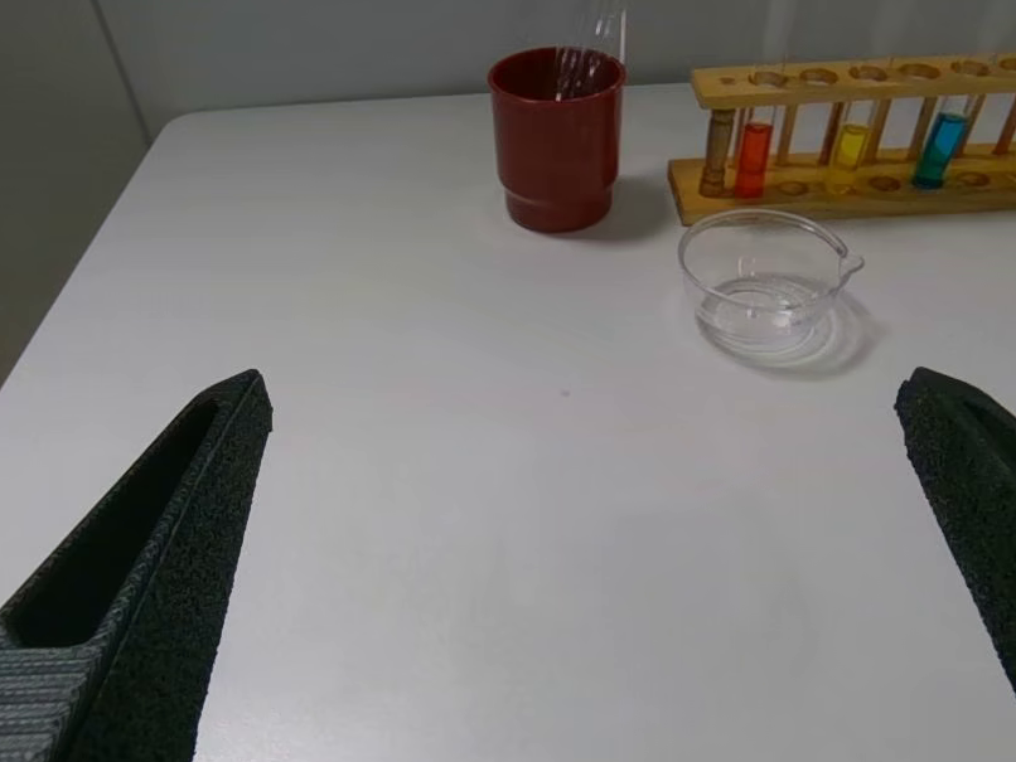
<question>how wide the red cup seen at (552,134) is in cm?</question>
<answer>7</answer>
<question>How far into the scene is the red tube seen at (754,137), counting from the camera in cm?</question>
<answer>49</answer>
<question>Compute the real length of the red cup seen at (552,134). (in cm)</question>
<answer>11</answer>
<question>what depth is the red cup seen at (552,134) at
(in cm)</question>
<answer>47</answer>
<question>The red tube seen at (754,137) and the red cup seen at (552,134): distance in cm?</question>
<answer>13</answer>
